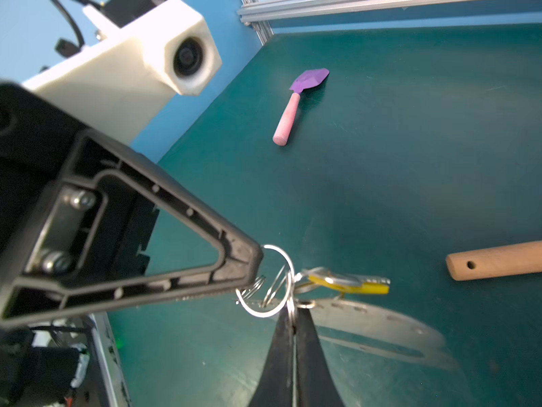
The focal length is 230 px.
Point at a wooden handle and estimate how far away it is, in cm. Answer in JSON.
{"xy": [534, 256], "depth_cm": 19.2}
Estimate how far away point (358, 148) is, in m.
0.348
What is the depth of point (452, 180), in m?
0.271
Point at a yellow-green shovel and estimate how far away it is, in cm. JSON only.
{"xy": [494, 259], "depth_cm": 20.1}
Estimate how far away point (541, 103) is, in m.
0.275
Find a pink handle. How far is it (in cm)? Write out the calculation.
Position in the image: (281, 133)
Edges: (278, 145), (295, 92)
Span in the image = √((295 - 278)² + (145 - 92)²) = 56 px
True span ≈ 10.7 cm
Depth = focal length · true span / span in the image = 230 · 10.7 / 56 = 43.9 cm
